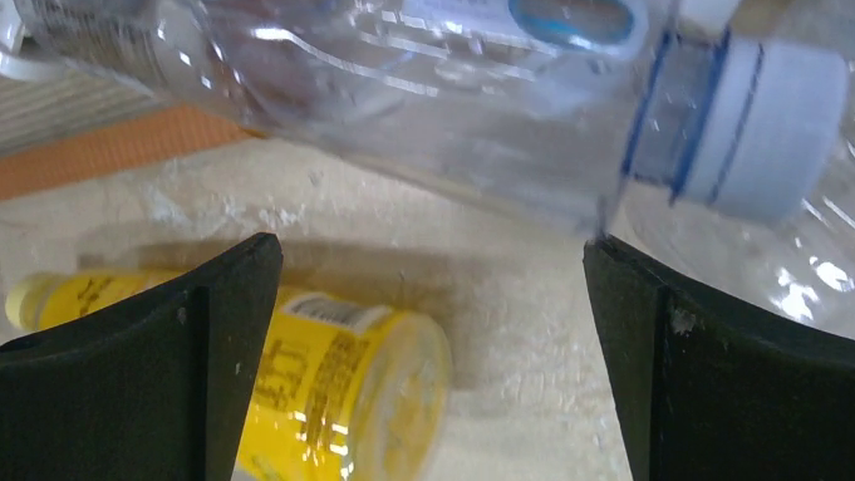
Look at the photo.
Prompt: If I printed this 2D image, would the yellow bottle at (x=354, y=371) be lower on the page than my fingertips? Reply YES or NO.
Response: YES

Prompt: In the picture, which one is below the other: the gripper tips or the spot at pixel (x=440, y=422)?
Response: the spot at pixel (x=440, y=422)

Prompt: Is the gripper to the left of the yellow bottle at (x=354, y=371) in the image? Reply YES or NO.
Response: NO

